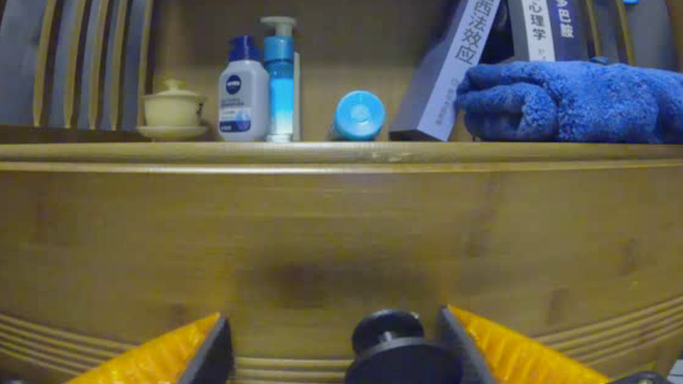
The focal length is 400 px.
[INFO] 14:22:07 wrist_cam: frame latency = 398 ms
how far apart the round blue cap @ (359,114) and the spot at (414,80)
[m] Use a full sentence.

The round blue cap @ (359,114) and the spot at (414,80) sit about 0.294 m from each other.

What distance separates the round blue cap @ (359,114) from the camera (m)? Use a full sentence.

Measured from the camera, the round blue cap @ (359,114) is 0.246 m away.

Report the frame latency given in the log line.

The frame latency is 398 ms.

Which of the spot at (203,334) or the folded blue towel @ (589,101) is the shorter distance from the camera? Use a full sentence.

Comparing the spot at (203,334) with the folded blue towel @ (589,101), the nearer to the camera is the spot at (203,334).

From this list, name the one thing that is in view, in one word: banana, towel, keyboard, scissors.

Towel

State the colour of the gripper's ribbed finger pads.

Yellow-orange

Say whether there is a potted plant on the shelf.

No, there isn't.

